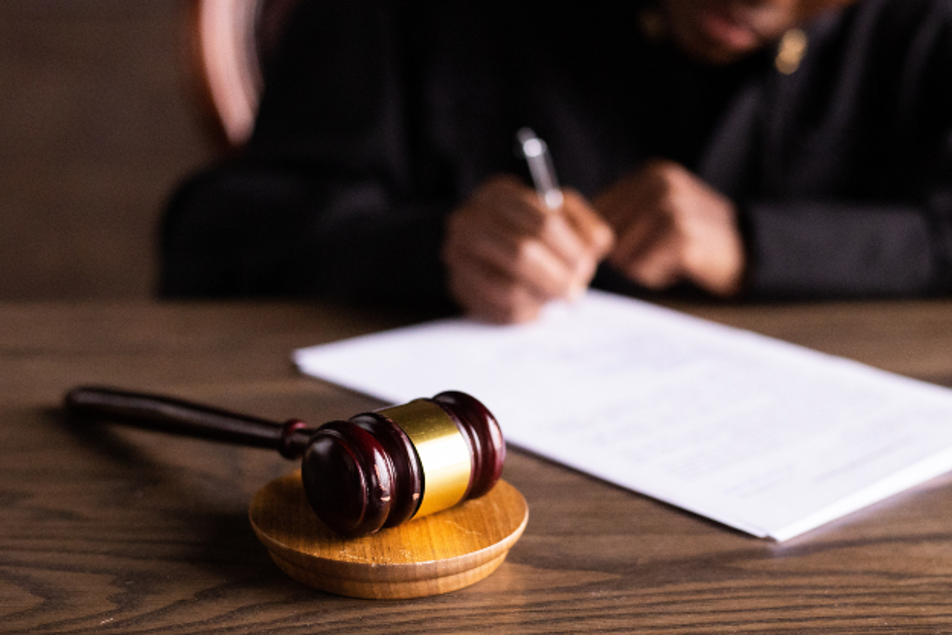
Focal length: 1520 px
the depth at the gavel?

The depth is 53.2 cm.

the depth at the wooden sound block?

The depth is 53.7 cm.

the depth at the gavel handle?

The depth is 62.5 cm.

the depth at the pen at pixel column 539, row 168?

The depth is 90.8 cm.

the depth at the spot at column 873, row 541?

The depth is 57.5 cm.

